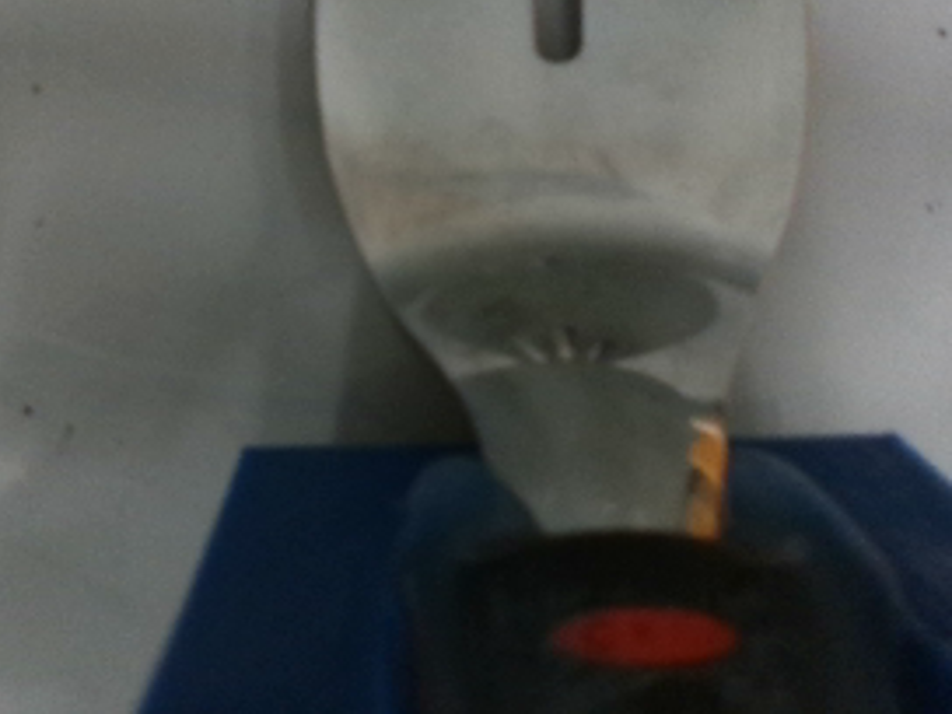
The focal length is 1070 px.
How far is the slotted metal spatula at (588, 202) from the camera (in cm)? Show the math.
Physical size ≈ 3.6 cm
Endpoints: (344, 202), (789, 202)
Apparent size = 789 - 344 = 445 px
Depth = focal length * physical size / apparent size = 1070 * 3.6 / 445 = 8.7 cm
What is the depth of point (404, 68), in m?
0.086
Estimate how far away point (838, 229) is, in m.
0.095
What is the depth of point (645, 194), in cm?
8.5
